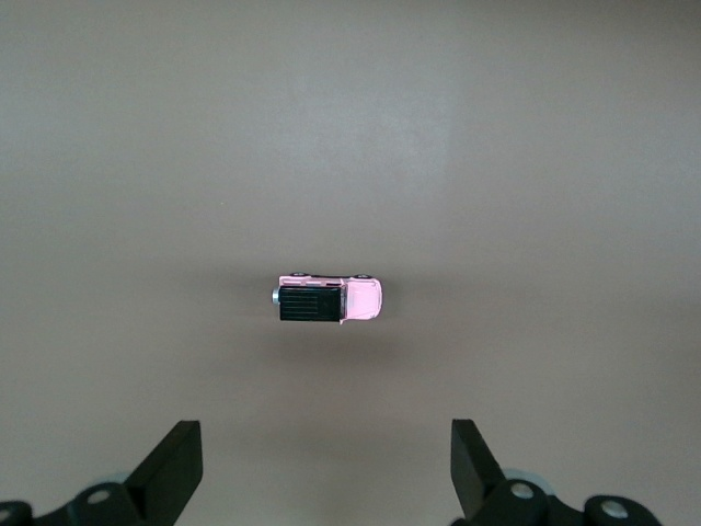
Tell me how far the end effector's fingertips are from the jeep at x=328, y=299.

roughly 33.0 centimeters

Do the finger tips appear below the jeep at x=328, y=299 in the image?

yes

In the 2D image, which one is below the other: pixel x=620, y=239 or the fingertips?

the fingertips

